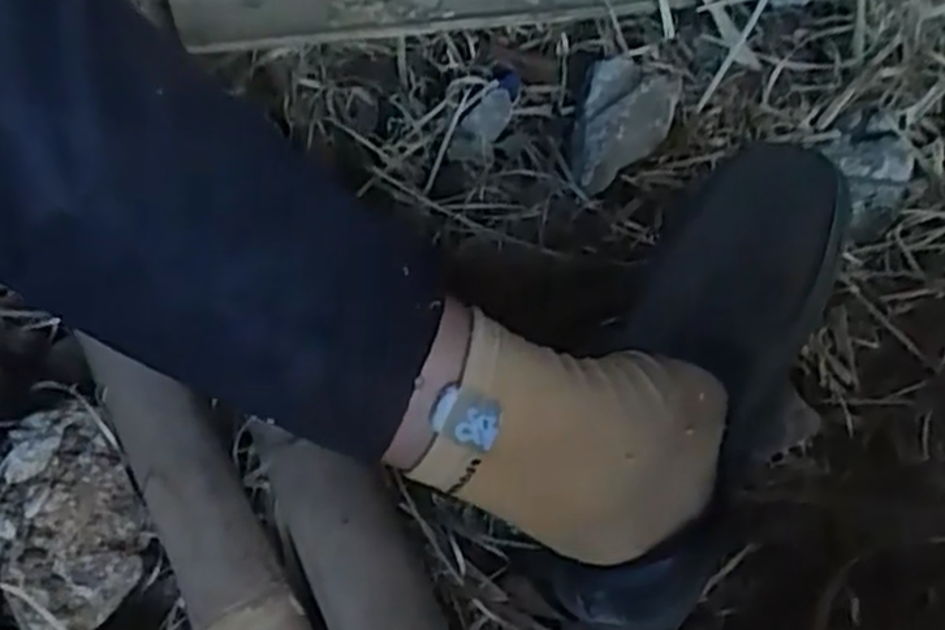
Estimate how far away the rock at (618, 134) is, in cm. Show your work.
Endpoints: (632, 60), (590, 195)
Actual span ≈ 9.1 cm
Span in the image = sqrt((632 - 590)^2 + (195 - 60)^2) = 141 px
Focal length ≈ 950 px
Distance = focal length * actual span / span in the image = 950 * 9.1 / 141 = 61.3 cm
